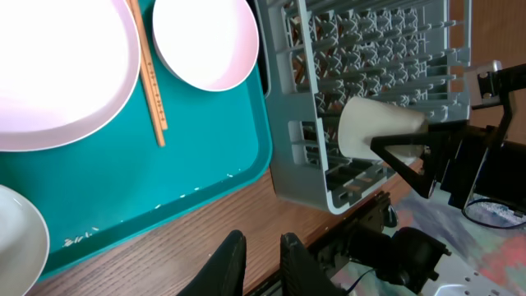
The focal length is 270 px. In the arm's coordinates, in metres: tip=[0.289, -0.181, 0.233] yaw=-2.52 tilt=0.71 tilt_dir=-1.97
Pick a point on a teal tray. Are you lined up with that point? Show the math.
Teal tray: pixel (97, 182)
Spot straight below the gripper: (130, 159)
Gap right in the image: about -0.032 m
Gap up in the image: about -0.021 m
Image right, in the arm's axes = (cos(yaw), sin(yaw)) = (cos(-2.52), sin(-2.52)) = (-0.813, -0.582)
Image up, in the arm's axes = (-sin(yaw), cos(yaw)) = (0.582, -0.813)
Move = gap right * image right + gap up * image up = -0.032 * (-0.813, -0.582) + (-0.021) * (0.582, -0.813) = (0.014, 0.036) m
New position = tip + move = (0.289, -0.181) + (0.014, 0.036) = (0.303, -0.145) m
Length of the move = sqrt(0.014^2 + 0.036^2) = 0.039 m
Lined up (within 0.02 m)? 0.039 >= 0.02, so no
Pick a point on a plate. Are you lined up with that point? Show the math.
Plate: pixel (70, 48)
Spot straight below the gripper: (130, 159)
Gap right in the image: about -0.049 m
Gap up in the image: about 0.107 m
Image right, in the arm's axes = (cos(yaw), sin(yaw)) = (cos(-2.52), sin(-2.52)) = (-0.813, -0.582)
Image up, in the arm's axes = (-sin(yaw), cos(yaw)) = (0.582, -0.813)
Move = gap right * image right + gap up * image up = -0.049 * (-0.813, -0.582) + 0.107 * (0.582, -0.813) = (0.102, -0.058) m
New position = tip + move = (0.289, -0.181) + (0.102, -0.058) = (0.391, -0.239) m
Length of the move = sqrt(0.102^2 + (-0.058)^2) = 0.117 m
Lined up (within 0.02 m)? 0.117 >= 0.02, so no
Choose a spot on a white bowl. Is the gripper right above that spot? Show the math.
White bowl: pixel (205, 29)
Spot straight below the gripper: (130, 159)
Gap right in the image: about 0.084 m
Gap up in the image: about 0.149 m
Image right, in the arm's axes = (cos(yaw), sin(yaw)) = (cos(-2.52), sin(-2.52)) = (-0.813, -0.582)
Image up, in the arm's axes = (-sin(yaw), cos(yaw)) = (0.582, -0.813)
Move = gap right * image right + gap up * image up = 0.084 * (-0.813, -0.582) + 0.149 * (0.582, -0.813) = (0.018, -0.170) m
New position = tip + move = (0.289, -0.181) + (0.018, -0.170) = (0.307, -0.351) m
Length of the move = sqrt(0.018^2 + (-0.170)^2) = 0.171 m
Lined up (within 0.02 m)? 0.171 >= 0.02, so no
